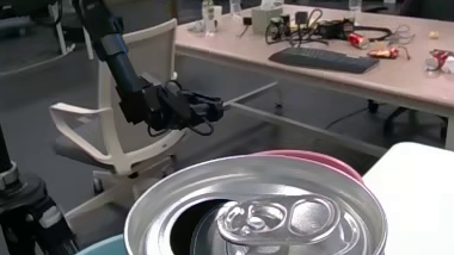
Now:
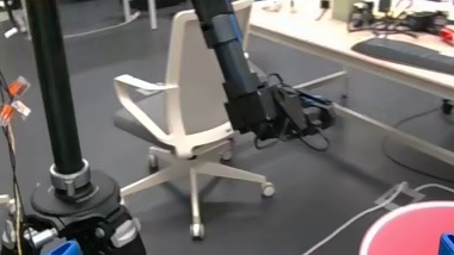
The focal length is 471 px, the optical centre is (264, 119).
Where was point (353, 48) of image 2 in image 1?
[270, 58]
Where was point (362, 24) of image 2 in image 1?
[280, 36]
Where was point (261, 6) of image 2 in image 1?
[186, 28]
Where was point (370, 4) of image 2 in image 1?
[286, 17]
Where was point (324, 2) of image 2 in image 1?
[246, 20]
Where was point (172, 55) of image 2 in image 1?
[102, 79]
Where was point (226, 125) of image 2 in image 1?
[162, 141]
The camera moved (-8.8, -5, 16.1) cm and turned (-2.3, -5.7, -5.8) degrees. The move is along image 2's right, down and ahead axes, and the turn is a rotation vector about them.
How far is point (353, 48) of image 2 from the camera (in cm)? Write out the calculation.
Same point in image 1: (270, 58)
Lens distortion: small
Without the rotation = (270, 58) rotated by (2.3, 5.7, 5.8) degrees = (324, 42)
Shift in x = 324 − 353 = -29 px
Pixels from centre = 324 − 264 = 60 px
Depth = (focal length × move right − pixels from centre × move ahead) / shift = (471 × (-8.8) − 60 × 16.1) / (-29) = (-4144.8 − 966) / (-29) = -5110.8 / (-29) = 176.2 cm
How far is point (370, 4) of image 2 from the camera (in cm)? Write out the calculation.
Same point in image 1: (286, 17)
Lens distortion: small
Without the rotation = (286, 17) rotated by (2.3, 5.7, 5.8) degrees = (345, 1)
Shift in x = 345 − 370 = -25 px
Pixels from centre = 345 − 264 = 81 px
Depth = (focal length × move right − pixels from centre × move ahead) / shift = (471 × (-8.8) − 81 × 16.1) / (-25) = (-4144.8 − 1304.1) / (-25) = -5448.9 / (-25) = 218.0 cm
